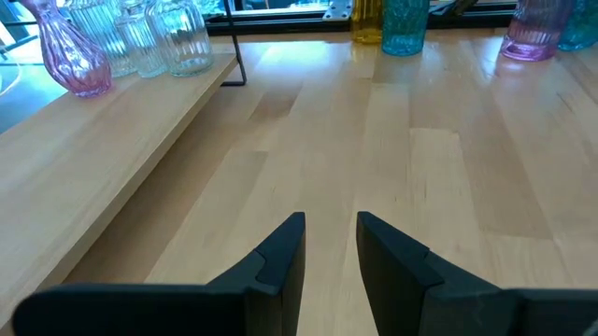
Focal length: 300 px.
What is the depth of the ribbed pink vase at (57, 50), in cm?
32.0
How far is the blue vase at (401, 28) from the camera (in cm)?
42.9
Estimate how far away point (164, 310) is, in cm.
3.5
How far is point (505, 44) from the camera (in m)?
0.416
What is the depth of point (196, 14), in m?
0.357
